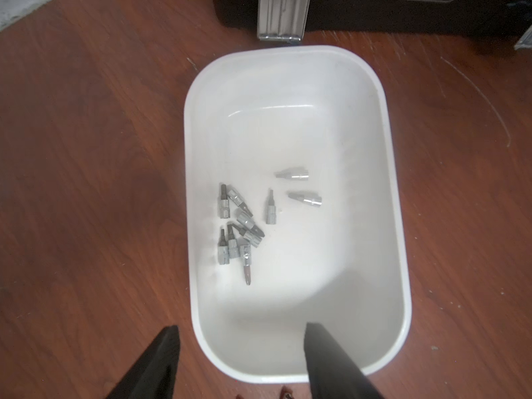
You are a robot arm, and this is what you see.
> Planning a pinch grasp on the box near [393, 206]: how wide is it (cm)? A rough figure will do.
Close to 18 centimeters.
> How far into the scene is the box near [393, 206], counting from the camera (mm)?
Depth: 195 millimeters.
